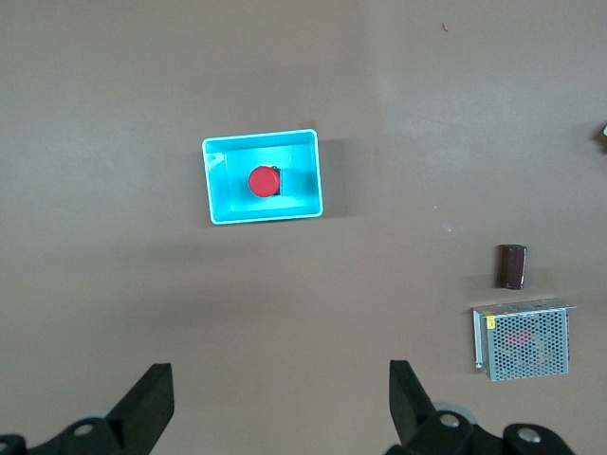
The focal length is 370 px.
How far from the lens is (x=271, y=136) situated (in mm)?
462

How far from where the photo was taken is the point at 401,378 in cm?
13.2

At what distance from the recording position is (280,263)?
0.550 m

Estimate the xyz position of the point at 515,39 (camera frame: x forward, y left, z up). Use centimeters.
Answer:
(49.3, -28.3, 26.1)

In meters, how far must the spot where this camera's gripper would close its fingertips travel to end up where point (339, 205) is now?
0.388

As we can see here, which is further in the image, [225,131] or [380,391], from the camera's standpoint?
[380,391]

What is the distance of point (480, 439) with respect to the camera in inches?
3.98

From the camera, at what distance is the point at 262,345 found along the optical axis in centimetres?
56.9

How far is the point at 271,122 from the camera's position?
0.522 meters

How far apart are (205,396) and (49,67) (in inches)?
21.41

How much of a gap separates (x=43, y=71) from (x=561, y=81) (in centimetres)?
72.8

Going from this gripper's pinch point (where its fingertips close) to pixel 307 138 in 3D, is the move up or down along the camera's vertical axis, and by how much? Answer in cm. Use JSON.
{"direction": "up", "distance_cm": 18.4}

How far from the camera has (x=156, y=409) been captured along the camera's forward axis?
13.4 centimetres

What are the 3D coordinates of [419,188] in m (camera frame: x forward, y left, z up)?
(0.527, -0.162, 0.062)

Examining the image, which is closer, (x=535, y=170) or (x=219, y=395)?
(x=535, y=170)

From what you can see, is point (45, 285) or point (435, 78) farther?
point (45, 285)

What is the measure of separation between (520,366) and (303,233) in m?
0.366

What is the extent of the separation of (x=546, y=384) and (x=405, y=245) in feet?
1.023

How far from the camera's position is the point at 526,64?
49.7 cm

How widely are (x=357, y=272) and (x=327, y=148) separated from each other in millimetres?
187

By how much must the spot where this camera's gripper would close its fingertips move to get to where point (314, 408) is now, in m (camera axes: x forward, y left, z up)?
(0.417, -0.023, -0.218)

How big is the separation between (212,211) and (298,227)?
5.18 inches

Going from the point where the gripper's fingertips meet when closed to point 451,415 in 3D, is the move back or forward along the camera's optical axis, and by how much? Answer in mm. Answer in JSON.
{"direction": "back", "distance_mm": 59}

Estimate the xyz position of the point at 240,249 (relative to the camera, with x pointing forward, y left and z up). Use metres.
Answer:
(0.549, 0.098, -0.027)

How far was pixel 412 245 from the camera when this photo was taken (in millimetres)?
539
